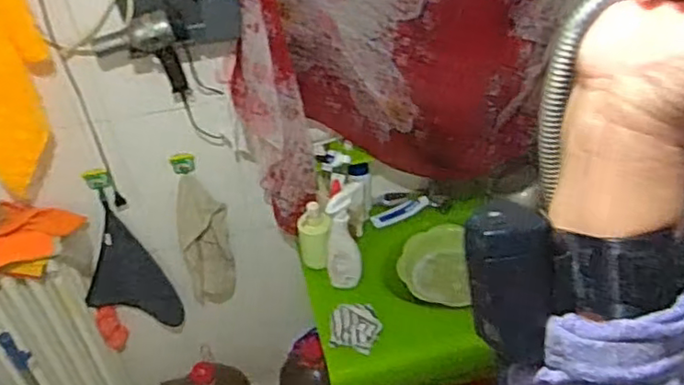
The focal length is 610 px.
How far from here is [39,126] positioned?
1266 millimetres

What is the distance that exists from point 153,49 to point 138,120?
238mm

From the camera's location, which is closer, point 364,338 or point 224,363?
point 364,338

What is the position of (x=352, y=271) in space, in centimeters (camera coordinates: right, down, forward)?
(2.5, 18.1, 142.2)

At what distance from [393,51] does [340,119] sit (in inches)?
8.44

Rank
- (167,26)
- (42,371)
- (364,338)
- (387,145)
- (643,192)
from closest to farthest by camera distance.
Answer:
(643,192) < (167,26) < (364,338) < (387,145) < (42,371)

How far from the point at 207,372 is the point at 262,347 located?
25.4 centimetres

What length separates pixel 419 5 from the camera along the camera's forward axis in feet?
4.12

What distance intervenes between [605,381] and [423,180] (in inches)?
51.66

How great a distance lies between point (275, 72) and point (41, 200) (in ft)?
2.10

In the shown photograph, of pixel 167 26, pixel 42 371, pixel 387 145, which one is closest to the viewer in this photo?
pixel 167 26

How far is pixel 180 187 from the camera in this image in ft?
4.90

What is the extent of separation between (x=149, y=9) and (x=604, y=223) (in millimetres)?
1142

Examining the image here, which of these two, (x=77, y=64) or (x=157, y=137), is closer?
(x=77, y=64)

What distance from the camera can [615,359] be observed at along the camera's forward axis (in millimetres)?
255

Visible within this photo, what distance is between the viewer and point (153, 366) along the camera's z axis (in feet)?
6.02

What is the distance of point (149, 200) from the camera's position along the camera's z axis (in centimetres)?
152.4

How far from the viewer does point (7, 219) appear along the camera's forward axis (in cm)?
142.1

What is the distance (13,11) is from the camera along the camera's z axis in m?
1.14

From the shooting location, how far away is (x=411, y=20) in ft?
4.18

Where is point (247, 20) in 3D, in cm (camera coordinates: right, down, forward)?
(-18.4, -33.7, 121.5)

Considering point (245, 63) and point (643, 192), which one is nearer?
point (643, 192)

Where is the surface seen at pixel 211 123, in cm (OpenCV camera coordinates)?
(-29.4, -15.6, 141.3)
